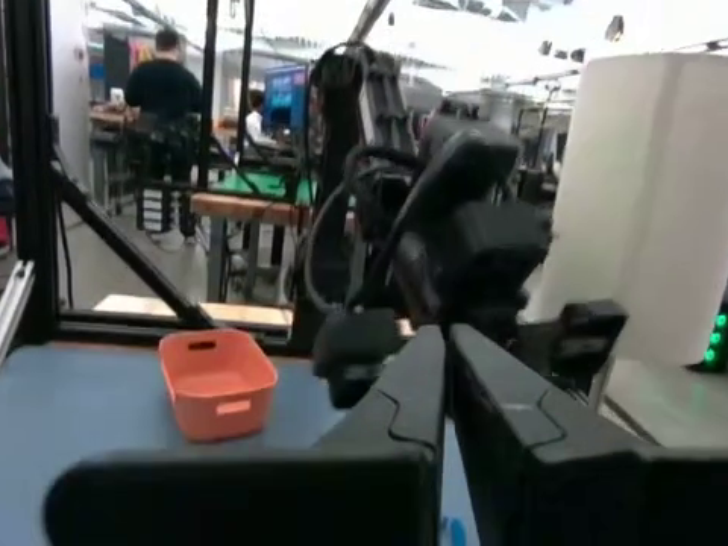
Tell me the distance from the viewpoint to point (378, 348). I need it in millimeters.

249 mm

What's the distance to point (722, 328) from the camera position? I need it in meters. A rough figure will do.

3.16 m

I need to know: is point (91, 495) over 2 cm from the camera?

Yep

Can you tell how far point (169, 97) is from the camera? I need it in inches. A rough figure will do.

104 in

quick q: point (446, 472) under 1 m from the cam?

Yep

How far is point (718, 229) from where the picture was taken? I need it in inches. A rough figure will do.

14 in

